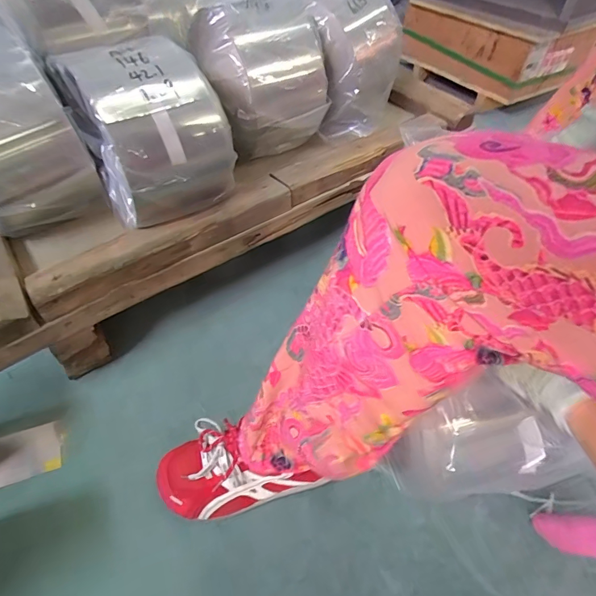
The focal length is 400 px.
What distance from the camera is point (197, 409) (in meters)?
0.61

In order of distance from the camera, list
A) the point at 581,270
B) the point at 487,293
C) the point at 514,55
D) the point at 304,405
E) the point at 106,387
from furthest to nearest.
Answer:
the point at 514,55 → the point at 106,387 → the point at 304,405 → the point at 487,293 → the point at 581,270

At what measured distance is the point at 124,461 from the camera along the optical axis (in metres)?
0.55

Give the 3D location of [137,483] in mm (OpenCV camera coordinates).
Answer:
(-214, 247, 538)

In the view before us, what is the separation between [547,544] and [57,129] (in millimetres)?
851

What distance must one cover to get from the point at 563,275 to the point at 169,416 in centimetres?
54.9

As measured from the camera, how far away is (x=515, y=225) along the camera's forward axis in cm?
18.0

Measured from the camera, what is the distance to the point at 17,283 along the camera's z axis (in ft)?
1.70

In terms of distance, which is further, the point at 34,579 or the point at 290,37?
the point at 290,37

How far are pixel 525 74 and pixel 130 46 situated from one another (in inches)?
41.80

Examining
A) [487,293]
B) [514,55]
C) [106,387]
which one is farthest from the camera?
[514,55]

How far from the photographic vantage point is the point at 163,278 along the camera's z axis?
597 mm

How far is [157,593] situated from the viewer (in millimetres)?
463

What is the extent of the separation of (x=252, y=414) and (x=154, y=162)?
1.152 feet

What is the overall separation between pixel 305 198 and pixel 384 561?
1.754 feet

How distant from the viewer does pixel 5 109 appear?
19.93 inches

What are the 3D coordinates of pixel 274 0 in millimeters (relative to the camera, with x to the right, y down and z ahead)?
(-42, -518, 684)

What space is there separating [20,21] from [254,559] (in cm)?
70.8

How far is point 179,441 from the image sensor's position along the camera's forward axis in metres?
0.58

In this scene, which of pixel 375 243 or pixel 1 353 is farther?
pixel 1 353

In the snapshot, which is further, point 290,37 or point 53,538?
point 290,37

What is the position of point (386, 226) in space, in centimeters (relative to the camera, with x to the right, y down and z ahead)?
(4.5, -3.7, 20.5)

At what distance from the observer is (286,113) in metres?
0.70
